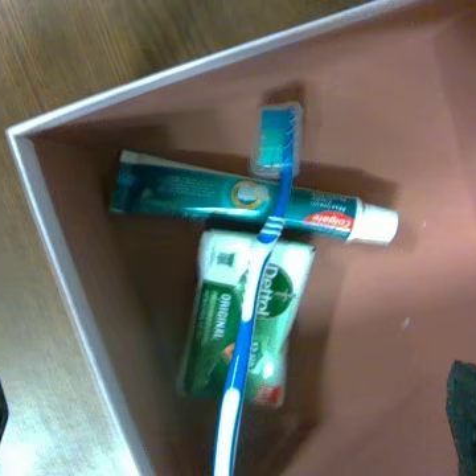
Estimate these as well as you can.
With y measured downward from the top of the image, whose center has the higher y number, the green soap packet @ (224, 245) or the blue toothbrush @ (277, 163)?

the green soap packet

Suppose the gripper picks items starting from the bottom of the frame and working up. Which of the blue toothbrush @ (277, 163) or the green soap packet @ (224, 245) does it pick first?

the green soap packet

